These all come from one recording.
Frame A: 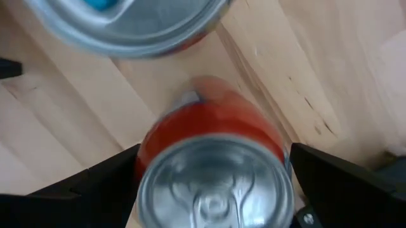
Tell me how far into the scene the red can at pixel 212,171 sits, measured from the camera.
6.8 cm.
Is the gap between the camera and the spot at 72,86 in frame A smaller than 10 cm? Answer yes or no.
No.
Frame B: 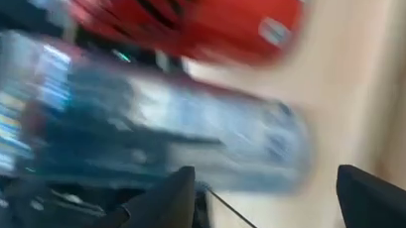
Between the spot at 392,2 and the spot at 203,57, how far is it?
10.6 cm.
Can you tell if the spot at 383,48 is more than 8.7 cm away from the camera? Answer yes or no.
Yes.
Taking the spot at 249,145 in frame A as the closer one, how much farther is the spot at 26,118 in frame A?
12.0 cm.
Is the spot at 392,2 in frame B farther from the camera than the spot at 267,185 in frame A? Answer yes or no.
Yes.
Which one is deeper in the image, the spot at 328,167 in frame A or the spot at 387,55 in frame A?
The spot at 387,55 in frame A.
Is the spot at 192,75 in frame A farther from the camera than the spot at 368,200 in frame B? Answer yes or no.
Yes.
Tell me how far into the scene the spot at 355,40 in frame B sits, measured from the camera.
15.9 cm.
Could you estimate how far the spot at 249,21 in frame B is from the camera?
18.2 cm.
